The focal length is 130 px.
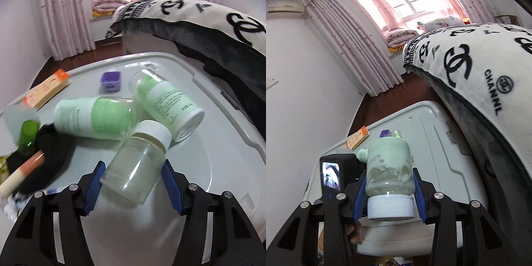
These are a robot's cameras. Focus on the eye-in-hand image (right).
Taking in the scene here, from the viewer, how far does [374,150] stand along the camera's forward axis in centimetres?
10.3

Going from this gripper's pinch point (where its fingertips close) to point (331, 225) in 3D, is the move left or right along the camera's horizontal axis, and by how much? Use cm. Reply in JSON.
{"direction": "left", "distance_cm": 2.5}

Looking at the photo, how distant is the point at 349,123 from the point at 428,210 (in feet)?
4.710

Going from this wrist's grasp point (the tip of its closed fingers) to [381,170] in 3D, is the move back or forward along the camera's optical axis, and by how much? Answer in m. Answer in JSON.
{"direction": "back", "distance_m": 0.036}

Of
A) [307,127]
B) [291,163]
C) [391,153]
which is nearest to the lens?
[391,153]

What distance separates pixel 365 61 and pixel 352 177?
1.798m

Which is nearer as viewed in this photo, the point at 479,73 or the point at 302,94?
the point at 479,73

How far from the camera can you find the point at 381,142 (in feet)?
0.342

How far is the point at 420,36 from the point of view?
0.620 meters

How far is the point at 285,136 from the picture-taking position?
0.579m

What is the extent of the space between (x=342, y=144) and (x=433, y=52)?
1.728 feet

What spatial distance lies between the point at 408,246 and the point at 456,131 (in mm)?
272

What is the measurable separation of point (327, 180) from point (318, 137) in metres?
0.887

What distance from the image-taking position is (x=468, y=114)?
0.196 metres

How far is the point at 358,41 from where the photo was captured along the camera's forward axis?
1345 mm

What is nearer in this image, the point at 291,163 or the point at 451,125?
the point at 451,125

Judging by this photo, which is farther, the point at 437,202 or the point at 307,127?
the point at 307,127

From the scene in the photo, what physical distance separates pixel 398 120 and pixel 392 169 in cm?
36.6

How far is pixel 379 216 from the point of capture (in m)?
0.072

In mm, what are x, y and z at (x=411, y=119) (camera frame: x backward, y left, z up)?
(-419, -42, 45)

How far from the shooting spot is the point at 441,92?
317mm

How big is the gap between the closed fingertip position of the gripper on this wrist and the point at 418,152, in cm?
19.3

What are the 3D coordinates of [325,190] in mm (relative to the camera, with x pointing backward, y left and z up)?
(-173, 126, -98)

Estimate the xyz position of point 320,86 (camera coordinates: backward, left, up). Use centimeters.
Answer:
(-106.3, 80.8, 50.8)

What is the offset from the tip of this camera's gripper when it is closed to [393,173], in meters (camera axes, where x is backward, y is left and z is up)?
(0.039, -0.003, 0.016)

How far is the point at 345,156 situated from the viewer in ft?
0.573

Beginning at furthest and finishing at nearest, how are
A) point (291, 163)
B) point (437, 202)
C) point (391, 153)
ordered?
point (291, 163) > point (391, 153) > point (437, 202)
